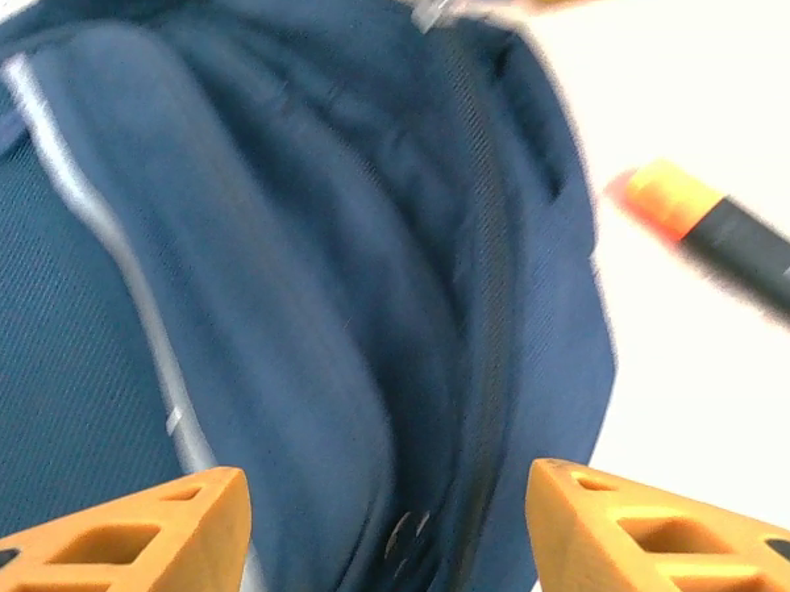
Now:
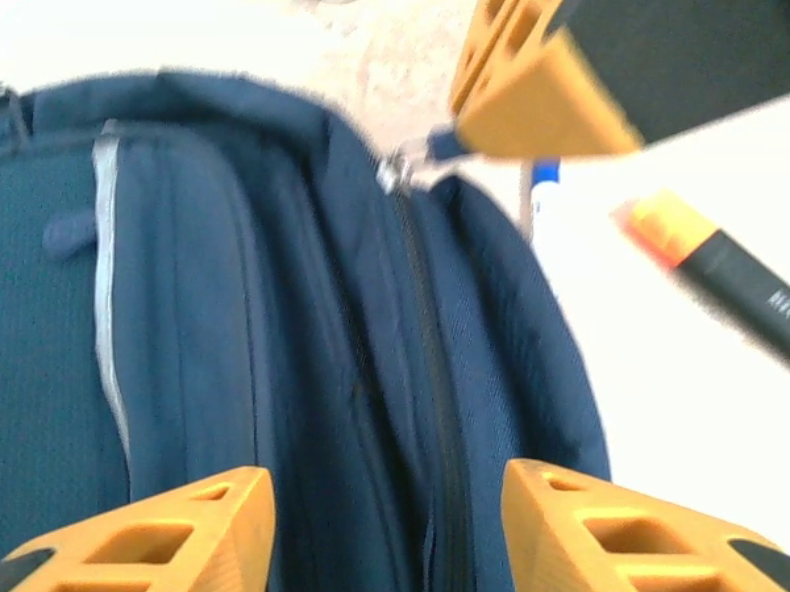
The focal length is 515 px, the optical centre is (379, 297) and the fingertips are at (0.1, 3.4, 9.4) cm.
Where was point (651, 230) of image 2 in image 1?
[651, 201]
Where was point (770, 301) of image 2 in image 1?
[788, 272]
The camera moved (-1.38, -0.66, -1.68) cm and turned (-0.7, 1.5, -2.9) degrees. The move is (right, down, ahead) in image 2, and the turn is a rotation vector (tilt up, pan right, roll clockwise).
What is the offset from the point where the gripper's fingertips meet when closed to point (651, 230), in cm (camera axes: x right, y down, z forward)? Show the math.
Same point in image 1: (651, 201)
Lens distortion: small
Without the rotation = (651, 201) rotated by (0.7, -1.5, 2.9) degrees = (639, 209)
Shift in y = 209 - 230 = -21 px
Pixels from centre = 209 - 297 = -88 px
Depth = (focal length * move down - pixels from centre * move ahead) / shift = (515 * (-0.66) - (-88) * (-1.68)) / (-21) = (-339.9 - 147.84) / (-21) = -487.74 / (-21) = 23.2 cm
Right of the camera ~ 12.4 cm
Down from the camera ~ -3.1 cm
From the fingertips = (right, down, depth) - fingertips = (12.4, -3.1, 23.2) - (0.1, 3.4, 9.4) = (12.3, -6.5, 13.8) cm
Between the fingers? no
